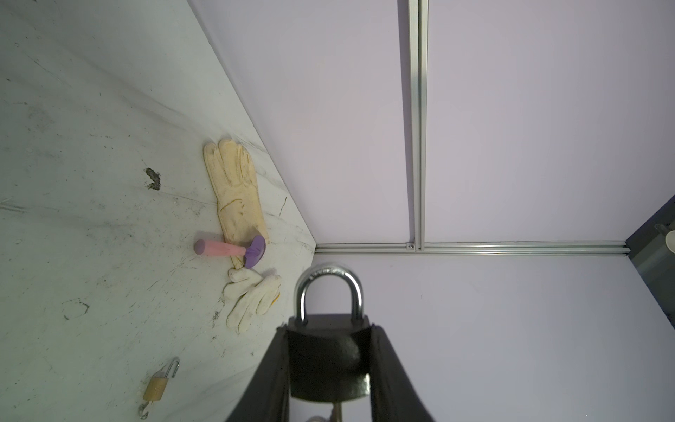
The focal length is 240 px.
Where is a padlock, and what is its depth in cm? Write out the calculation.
Location: (329, 340)
Endpoints: (287, 335), (370, 332)
Size in pixels = √((370 - 287)² + (335 - 332)²) = 83 px
Actual size ≈ 3.2 cm
Distance = focal length × actual size / size in pixels = 240 × 3.2 / 83 = 9.3 cm
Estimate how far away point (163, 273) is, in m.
0.357
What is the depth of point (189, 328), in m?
0.393
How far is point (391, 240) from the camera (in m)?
0.872
